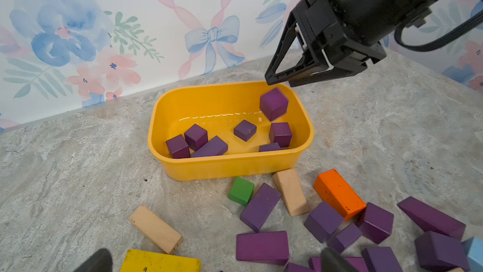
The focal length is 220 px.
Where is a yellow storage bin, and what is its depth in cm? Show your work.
Location: (215, 106)
Opposite edges: (226, 83), (234, 176)
Span in the image = √((234 - 226)² + (176 - 83)²) = 93 px
True span ≈ 16.2 cm
Distance from the camera = focal length × true span / span in the image = 220 × 16.2 / 93 = 38.3 cm
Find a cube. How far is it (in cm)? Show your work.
Location: (376, 219)
Opposite edges: (368, 238), (383, 209)
Span in the image = √((383 - 368)² + (238 - 209)²) = 33 px
True span ≈ 3.9 cm
Distance from the camera = focal length × true span / span in the image = 220 × 3.9 / 33 = 26.0 cm
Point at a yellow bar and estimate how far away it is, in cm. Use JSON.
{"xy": [162, 270], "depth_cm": 24.5}
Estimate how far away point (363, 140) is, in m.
0.380
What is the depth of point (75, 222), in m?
0.303
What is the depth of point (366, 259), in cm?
25.1
